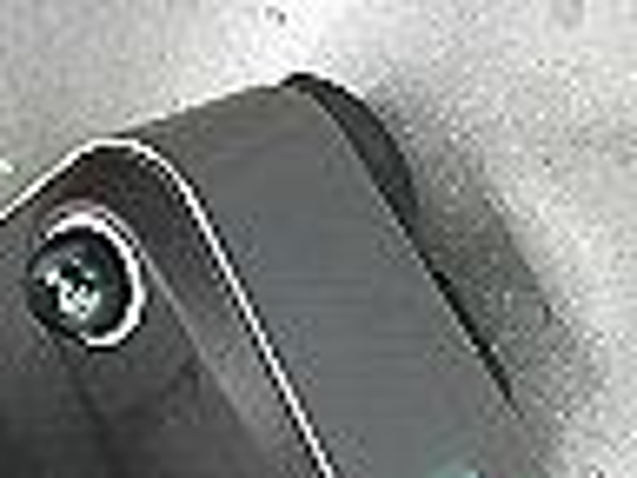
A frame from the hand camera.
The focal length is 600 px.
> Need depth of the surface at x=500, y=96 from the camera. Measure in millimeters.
The surface at x=500, y=96 sits about 425 mm away.
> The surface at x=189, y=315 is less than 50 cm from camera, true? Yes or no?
yes
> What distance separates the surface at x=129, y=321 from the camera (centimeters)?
23.0 cm or so.
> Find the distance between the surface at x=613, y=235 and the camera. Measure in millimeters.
It's about 408 mm away.
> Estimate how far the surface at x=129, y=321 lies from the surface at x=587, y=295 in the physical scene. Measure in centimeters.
~32.6 cm
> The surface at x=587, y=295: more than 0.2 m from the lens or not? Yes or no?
yes
